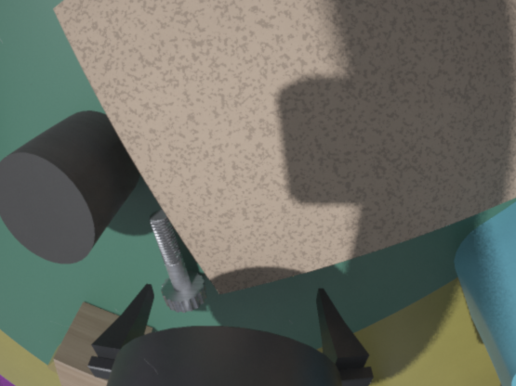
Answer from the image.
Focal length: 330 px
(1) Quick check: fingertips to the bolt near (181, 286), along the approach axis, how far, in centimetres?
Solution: 0.7 centimetres
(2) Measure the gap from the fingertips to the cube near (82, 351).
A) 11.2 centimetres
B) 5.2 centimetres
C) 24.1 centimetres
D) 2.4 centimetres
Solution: A) 11.2 centimetres
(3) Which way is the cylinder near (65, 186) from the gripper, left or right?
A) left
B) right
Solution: A) left
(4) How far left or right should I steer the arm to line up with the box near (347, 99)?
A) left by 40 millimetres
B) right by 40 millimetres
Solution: B) right by 40 millimetres
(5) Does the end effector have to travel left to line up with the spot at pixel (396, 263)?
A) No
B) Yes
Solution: A) No
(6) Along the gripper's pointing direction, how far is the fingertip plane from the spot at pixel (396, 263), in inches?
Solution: 0.7 inches
